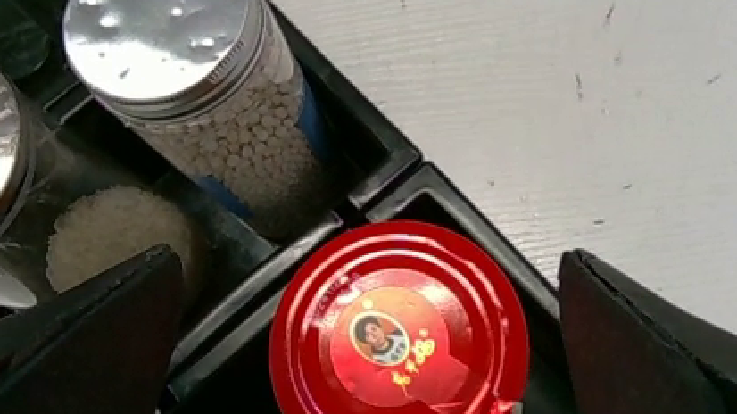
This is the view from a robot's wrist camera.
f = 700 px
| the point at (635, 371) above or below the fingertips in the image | below |
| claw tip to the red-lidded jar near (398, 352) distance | 1.3 in |
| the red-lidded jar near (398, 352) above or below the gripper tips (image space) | below |
